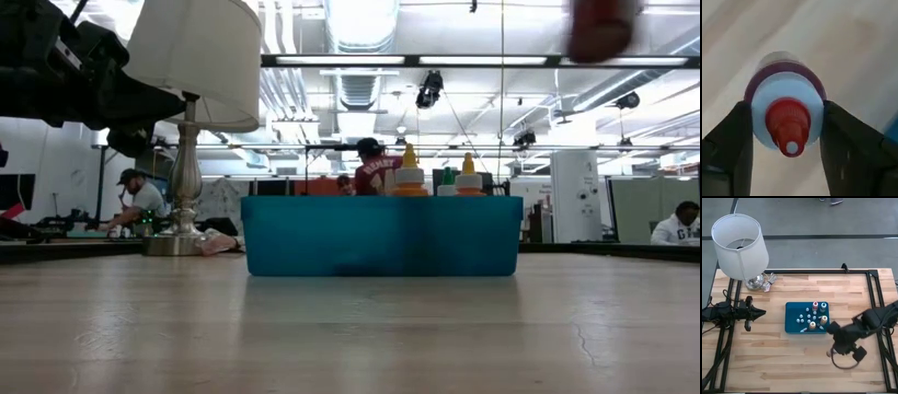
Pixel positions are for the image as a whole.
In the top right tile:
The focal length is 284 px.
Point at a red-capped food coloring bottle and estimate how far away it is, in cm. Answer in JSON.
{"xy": [786, 110], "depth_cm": 9.8}
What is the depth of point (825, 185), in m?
0.31
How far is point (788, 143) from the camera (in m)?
0.09
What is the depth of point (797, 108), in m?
0.10
